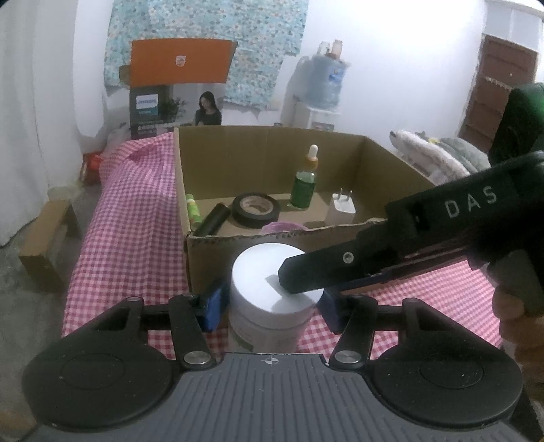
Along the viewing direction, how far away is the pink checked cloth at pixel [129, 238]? 261 mm
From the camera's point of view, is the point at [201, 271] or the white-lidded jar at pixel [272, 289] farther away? the point at [201, 271]
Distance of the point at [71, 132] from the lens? 888 mm
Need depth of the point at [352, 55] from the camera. 1567 mm
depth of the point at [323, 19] 1350 mm
